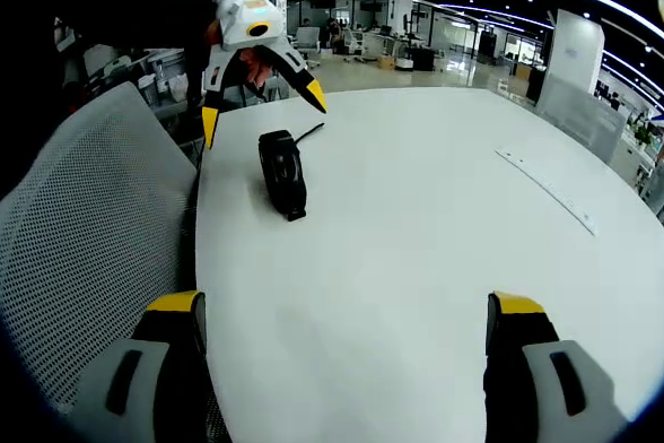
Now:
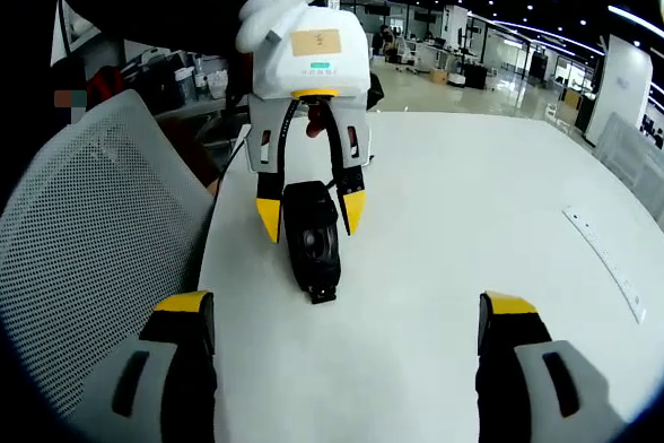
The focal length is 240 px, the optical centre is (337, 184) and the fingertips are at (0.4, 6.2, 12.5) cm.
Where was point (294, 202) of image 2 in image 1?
[269, 148]
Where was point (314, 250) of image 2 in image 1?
[285, 168]
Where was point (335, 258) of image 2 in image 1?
[302, 181]
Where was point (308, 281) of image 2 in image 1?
[283, 202]
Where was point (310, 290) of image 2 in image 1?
[285, 210]
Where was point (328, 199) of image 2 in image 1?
[292, 139]
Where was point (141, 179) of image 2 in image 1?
[132, 164]
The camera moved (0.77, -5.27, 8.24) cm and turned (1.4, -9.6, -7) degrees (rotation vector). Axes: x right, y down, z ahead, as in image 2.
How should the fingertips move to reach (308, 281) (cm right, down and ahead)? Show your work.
In image 1: (283, 202)
Lens distortion: too large to triangulate
Estimated depth: about 20.2 cm
Right of the camera: about -2.5 cm
Down from the camera: about 8.7 cm
From the fingertips = (right, down, depth) - fingertips = (-2.5, 8.7, 20.2) - (0.4, 6.2, 12.5) = (-2.9, 2.5, 7.7) cm
Between the fingers? no
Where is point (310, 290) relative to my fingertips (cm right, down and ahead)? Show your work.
In image 1: (285, 210)
Lens distortion: too large to triangulate
Estimated depth: about 20.6 cm
Right of the camera: about -2.4 cm
Down from the camera: about 9.8 cm
From the fingertips = (right, down, depth) - fingertips = (-2.4, 9.8, 20.6) - (0.4, 6.2, 12.5) = (-2.8, 3.6, 8.1) cm
Between the fingers? no
